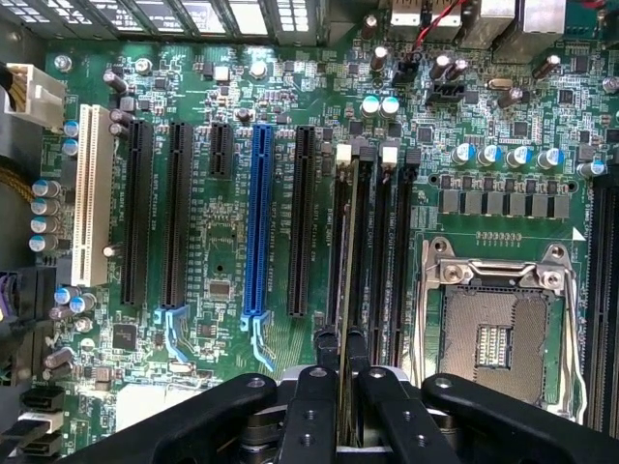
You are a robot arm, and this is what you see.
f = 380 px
Measured from the camera, the motherboard located at (221, 251) is 189 mm away.
Measured from the camera, the ram located at (348, 242) is 182 mm away.
Looking through the camera, the bare CPU socket located at (493, 338) is about 181 mm away.
The depth at the surface at (546, 386) is 181 mm.
From the look of it, the surface at (149, 46) is 190 mm from the camera.
The z-distance from the camera to the surface at (366, 142) is 184 mm.
From the viewpoint of this photo, the surface at (549, 439) is 76 mm away.
The range from the camera to the surface at (36, 82) is 170 mm.
